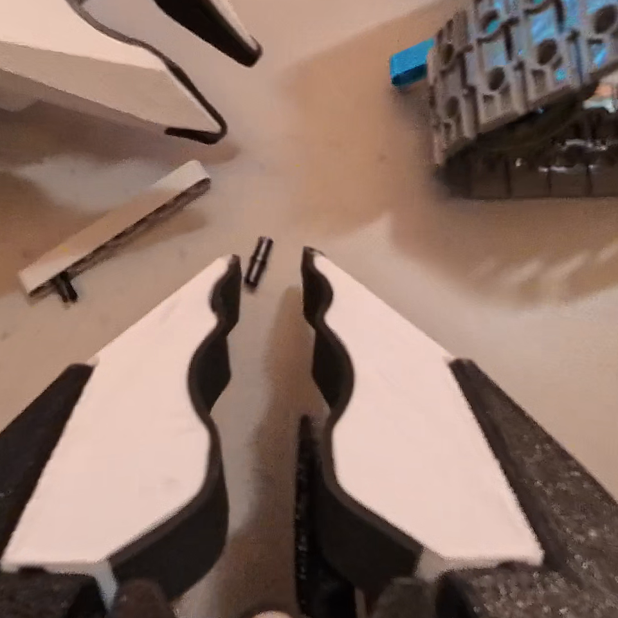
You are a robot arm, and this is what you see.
Query: In terms of distance from the camera, by what margin does the surface at <280, 399> exceed the surface at <61, 557>?
Result: 4 inches.
Query: Along the viewing direction, how far away is the surface at <265, 328>?
Result: 6 inches.
Query: Can you tell me whether the surface at <217, 300> or the surface at <27, 467> is closer to the camera?
Result: The surface at <27, 467>.
Query: Is the gap between the camera and the surface at <295, 150> smaller than 10 inches? Reply YES or NO.
Result: YES.
Query: depth of the surface at <518, 193>
Result: 7 inches.
Query: Checking: how far is the surface at <217, 300> from the surface at <518, 193>?
Result: 4 inches.
